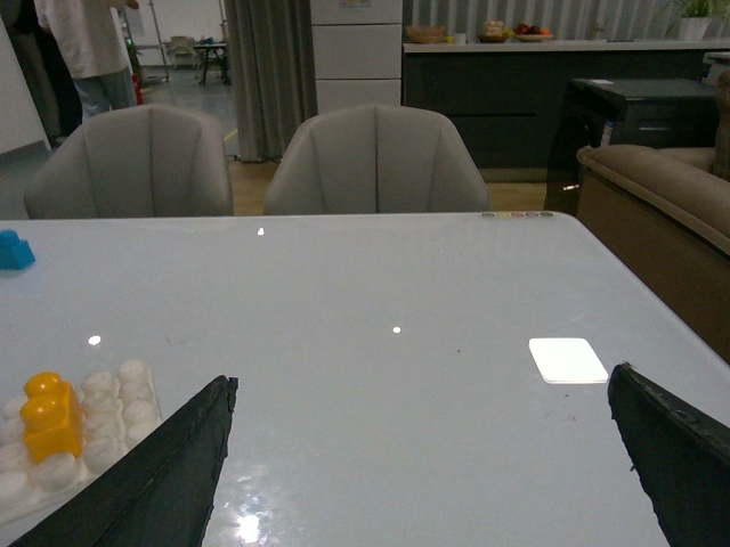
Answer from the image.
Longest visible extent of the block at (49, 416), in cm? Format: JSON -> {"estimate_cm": 6.9}
